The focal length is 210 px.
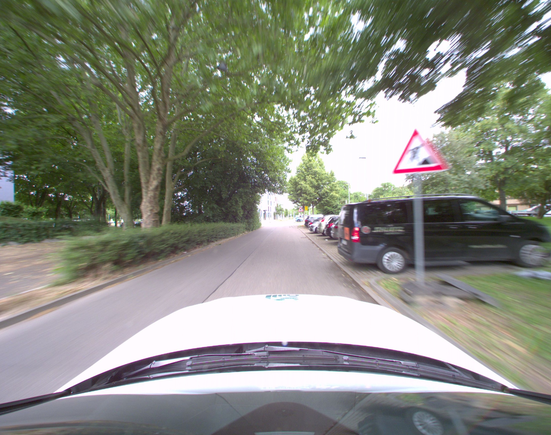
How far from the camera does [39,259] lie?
7.72 meters

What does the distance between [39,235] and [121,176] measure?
589cm

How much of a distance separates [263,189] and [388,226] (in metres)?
15.0

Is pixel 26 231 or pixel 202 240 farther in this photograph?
pixel 26 231

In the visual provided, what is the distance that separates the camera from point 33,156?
43.1 ft

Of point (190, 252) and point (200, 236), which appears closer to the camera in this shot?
point (190, 252)

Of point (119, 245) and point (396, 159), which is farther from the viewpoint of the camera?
point (119, 245)

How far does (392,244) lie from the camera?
5368mm

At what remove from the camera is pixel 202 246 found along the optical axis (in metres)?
10.3

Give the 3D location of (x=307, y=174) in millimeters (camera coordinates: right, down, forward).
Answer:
(4354, -6308, 31617)

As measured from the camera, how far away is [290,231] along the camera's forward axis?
2195 centimetres

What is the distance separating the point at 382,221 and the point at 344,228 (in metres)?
0.98

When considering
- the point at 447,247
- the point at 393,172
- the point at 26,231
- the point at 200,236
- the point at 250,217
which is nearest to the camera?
the point at 393,172

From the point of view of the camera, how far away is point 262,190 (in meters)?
19.3

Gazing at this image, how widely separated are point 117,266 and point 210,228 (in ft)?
20.4

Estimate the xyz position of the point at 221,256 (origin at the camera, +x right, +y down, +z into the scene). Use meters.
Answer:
(-2.27, 1.56, 8.15)

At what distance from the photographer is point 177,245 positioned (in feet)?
26.3

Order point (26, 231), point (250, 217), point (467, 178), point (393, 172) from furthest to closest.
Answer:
point (250, 217) > point (467, 178) > point (26, 231) > point (393, 172)

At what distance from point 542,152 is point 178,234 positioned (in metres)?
27.7

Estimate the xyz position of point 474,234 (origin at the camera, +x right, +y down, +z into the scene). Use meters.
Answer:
(4.70, 0.42, 4.96)

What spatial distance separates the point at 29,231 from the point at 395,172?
19.9 metres

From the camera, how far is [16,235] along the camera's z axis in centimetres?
1247

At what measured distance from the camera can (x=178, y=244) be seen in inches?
322
